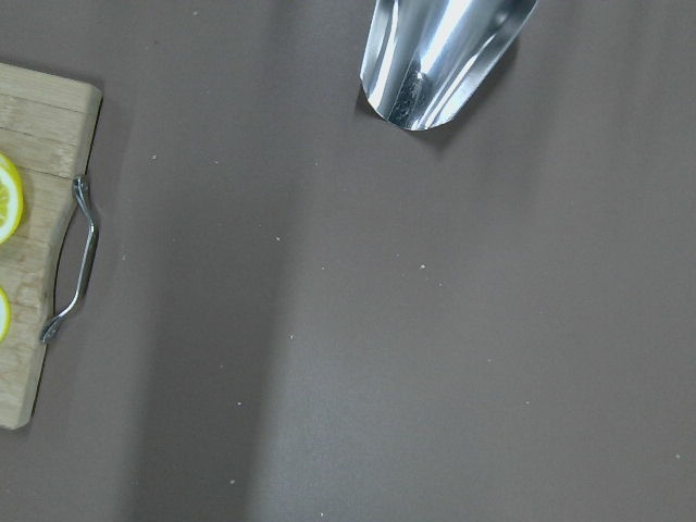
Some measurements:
(1) depth from camera for the point at 129,343
Reply in plain English.
Solution: The camera depth at the point at 129,343 is 35.6cm.
(2) Find the depth of the point at 19,113. Reply in plain English.
Solution: Along the camera's viewing axis, the point at 19,113 is 33.4cm out.
(3) Estimate the real-world distance between the point at 19,113 and the point at 129,343. Reply in plain English.
Solution: The distance from the point at 19,113 to the point at 129,343 is 17.1cm.
(4) How far off is the point at 67,280 from the point at 12,175? Reply in plain English.
Solution: In the real scene, the point at 12,175 and the point at 67,280 are separated by 7.7cm, point to point.
(5) What's the distance from my viewpoint to the point at 647,408? Reply in plain English.
Solution: The camera sees the point at 647,408 at a depth of 35.6cm.
